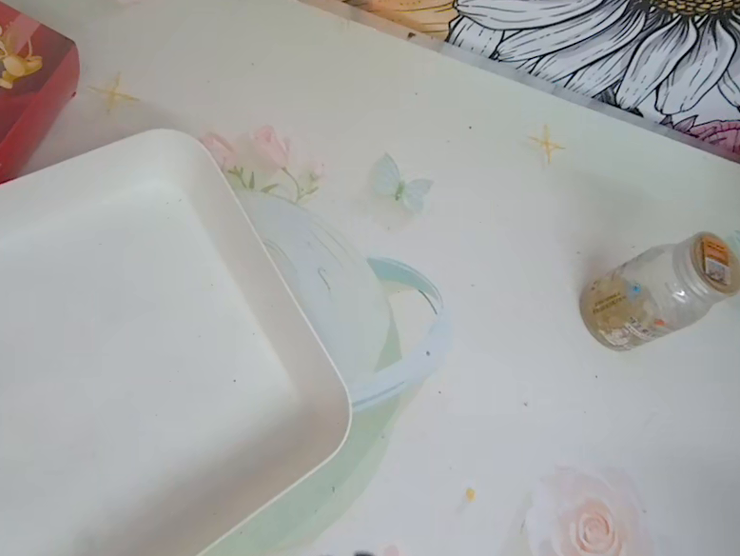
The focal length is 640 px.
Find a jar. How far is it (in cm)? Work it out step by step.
Location: (670, 283)
Endpoints: (588, 327), (734, 254)
Size in the image = √((734 - 588)² + (327 - 254)²) = 163 px
Real size ≈ 10.2 cm
Distance = focal length · real size / size in the image = 640 · 10.2 / 163 = 40.0 cm
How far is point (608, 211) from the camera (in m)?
0.515
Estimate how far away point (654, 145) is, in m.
0.571
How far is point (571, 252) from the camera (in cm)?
48.3
